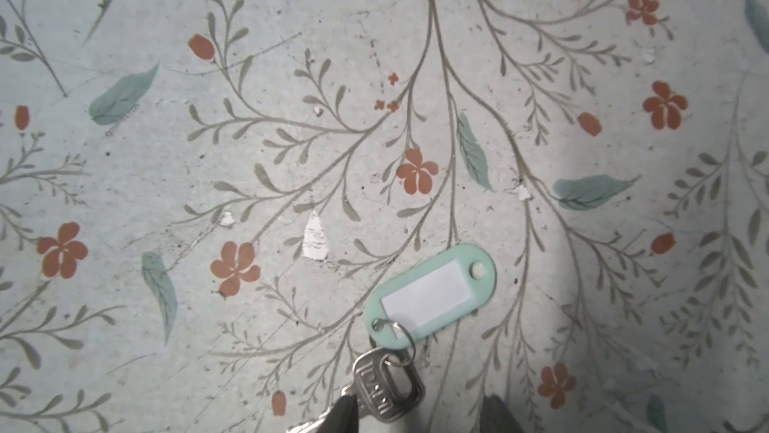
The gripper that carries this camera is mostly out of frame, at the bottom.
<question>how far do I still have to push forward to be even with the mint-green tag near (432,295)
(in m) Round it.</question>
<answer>Estimated 0.03 meters.</answer>
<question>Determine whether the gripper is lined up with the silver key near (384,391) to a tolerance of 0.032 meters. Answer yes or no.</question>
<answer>yes</answer>
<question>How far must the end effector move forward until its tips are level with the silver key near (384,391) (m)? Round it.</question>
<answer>0.02 meters along the approach axis.</answer>
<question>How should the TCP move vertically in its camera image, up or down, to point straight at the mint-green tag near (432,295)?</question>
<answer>The answer is up.</answer>
